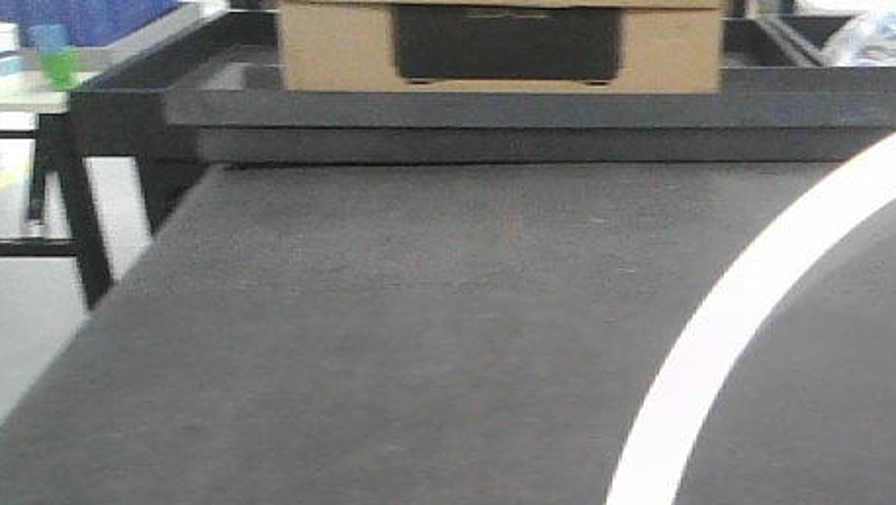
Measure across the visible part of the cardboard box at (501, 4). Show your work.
Physical span ≈ 44.5 cm
Edges: (282, 4), (718, 4)
Span in the image = 718 - 282 = 436 px
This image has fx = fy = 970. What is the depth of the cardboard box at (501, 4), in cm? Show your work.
Depth = focal length * physical span / span in the image = 970 * 44.5 / 436 = 99.0 cm
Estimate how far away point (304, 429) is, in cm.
60.6
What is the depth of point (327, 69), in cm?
102.1
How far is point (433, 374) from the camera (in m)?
0.666
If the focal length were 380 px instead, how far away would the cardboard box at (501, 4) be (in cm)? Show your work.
Depth = focal length * physical span / span in the image = 380 * 44.5 / 436 = 38.8 cm
